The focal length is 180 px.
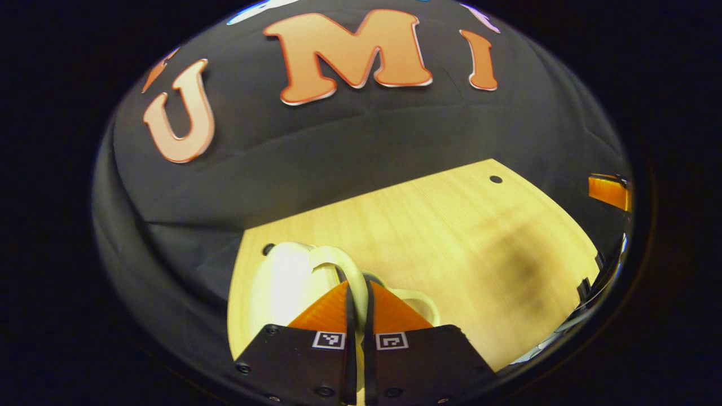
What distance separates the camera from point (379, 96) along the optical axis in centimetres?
37.5

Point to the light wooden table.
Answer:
(451, 237)

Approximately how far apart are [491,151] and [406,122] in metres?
0.45

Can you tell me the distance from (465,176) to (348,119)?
20.43 inches

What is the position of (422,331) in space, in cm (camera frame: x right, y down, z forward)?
(3.1, 7.1, 6.6)

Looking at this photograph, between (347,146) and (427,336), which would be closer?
(427,336)

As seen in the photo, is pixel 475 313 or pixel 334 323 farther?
pixel 475 313

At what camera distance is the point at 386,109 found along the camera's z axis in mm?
407

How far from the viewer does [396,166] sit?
0.55 m

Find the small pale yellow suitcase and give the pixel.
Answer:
(282, 282)

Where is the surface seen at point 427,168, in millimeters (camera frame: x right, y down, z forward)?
(236, -150, 587)

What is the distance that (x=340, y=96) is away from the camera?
1.166 ft

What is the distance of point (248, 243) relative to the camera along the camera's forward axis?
60.0 centimetres

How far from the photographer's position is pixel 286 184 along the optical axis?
1.705 ft

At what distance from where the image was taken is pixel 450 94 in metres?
0.39

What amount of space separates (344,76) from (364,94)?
7.4 centimetres

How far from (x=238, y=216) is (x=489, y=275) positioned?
817mm

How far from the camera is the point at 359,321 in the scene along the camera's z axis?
9.9cm

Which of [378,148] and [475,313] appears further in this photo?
[378,148]
